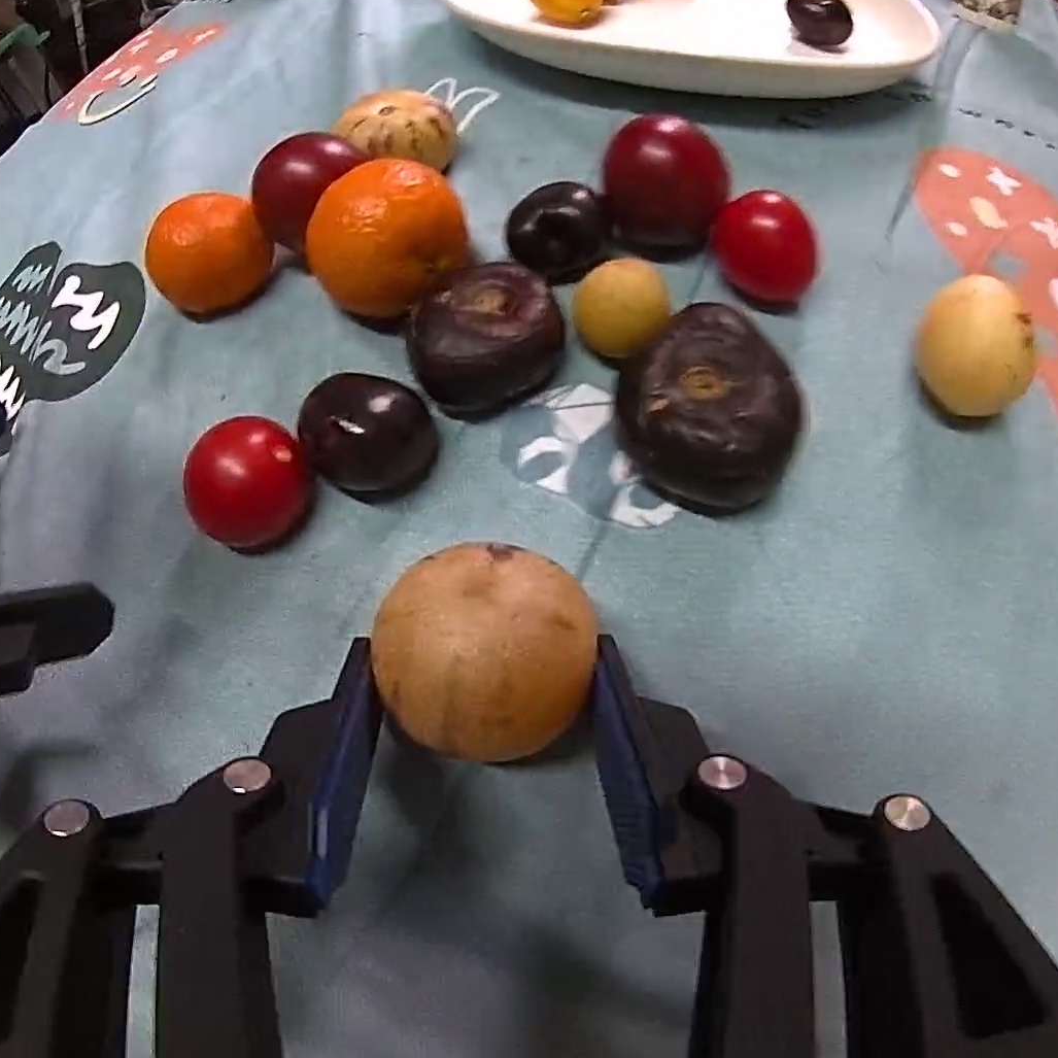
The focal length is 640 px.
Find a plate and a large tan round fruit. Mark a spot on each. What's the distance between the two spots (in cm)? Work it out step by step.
Plate: pixel (715, 33), depth ≈ 23.1 cm
Large tan round fruit: pixel (486, 633), depth ≈ 9.8 cm
Gap across the image ≈ 26.7 cm
Depth gap = 23.1 − 9.8 = 13.3 cm
Distance = √(gap across the image² + depth gap²) = √(26.7² + 13.3²) = 29.8 cm
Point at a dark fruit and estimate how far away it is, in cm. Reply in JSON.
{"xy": [710, 410], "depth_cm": 12.8}
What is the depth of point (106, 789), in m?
0.127
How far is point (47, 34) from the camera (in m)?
1.031
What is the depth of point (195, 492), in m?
0.139
